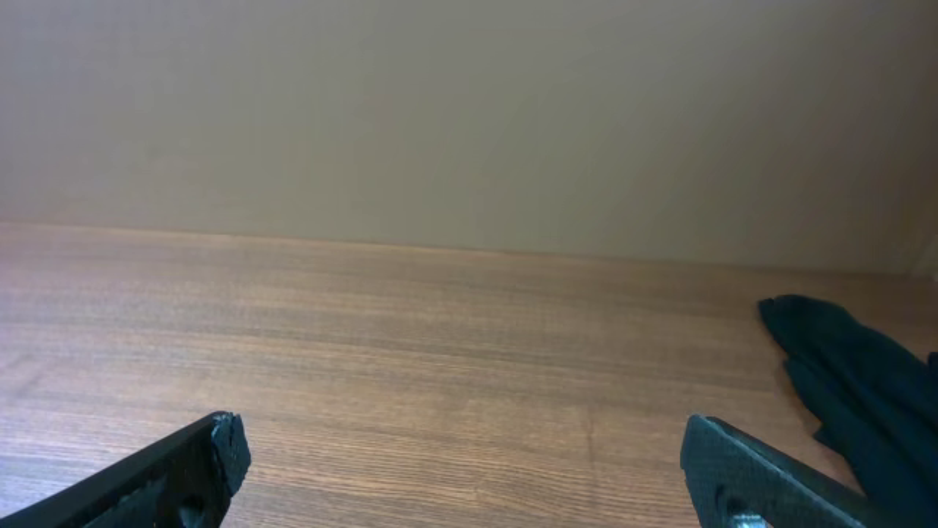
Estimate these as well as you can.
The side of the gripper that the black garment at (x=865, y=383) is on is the right.
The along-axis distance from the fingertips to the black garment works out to 23.5 cm.
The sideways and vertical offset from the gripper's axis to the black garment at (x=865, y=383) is 32.1 cm to the right and 17.5 cm down.
